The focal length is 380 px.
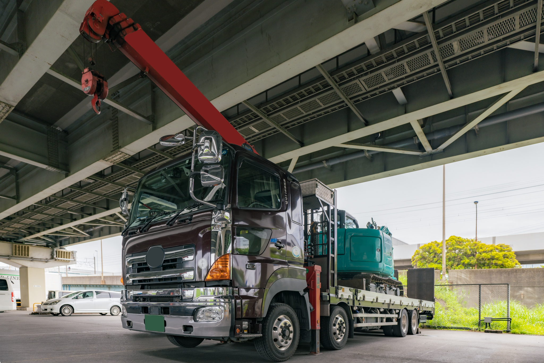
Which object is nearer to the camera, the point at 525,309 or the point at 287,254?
the point at 287,254

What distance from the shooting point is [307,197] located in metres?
6.54

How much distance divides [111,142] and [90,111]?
121 cm

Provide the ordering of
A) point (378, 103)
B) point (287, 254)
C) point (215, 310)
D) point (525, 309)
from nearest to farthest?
1. point (215, 310)
2. point (287, 254)
3. point (378, 103)
4. point (525, 309)

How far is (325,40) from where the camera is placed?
216 inches

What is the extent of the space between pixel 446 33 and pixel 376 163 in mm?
4962

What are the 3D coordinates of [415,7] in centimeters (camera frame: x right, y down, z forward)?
(183, -222, 480)

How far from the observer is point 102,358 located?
5109 millimetres

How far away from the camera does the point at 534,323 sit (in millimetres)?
12055

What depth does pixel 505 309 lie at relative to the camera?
13141 mm

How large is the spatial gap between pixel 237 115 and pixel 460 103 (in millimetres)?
4719

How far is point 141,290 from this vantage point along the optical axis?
15.9 feet

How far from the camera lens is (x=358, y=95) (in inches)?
300

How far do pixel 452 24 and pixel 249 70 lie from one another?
327cm

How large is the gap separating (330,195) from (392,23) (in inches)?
116

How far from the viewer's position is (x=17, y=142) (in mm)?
9836

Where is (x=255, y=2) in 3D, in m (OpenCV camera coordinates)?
(-0.27, -3.03, 6.36)

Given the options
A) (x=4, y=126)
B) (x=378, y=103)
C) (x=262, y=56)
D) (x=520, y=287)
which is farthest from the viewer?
(x=520, y=287)

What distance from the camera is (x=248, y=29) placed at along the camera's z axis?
21.6 ft

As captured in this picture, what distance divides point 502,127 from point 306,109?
4.45m

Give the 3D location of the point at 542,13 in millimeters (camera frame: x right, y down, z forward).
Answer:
(3748, -2334, 5219)

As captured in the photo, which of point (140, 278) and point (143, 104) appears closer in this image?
point (140, 278)

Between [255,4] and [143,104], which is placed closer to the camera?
[255,4]
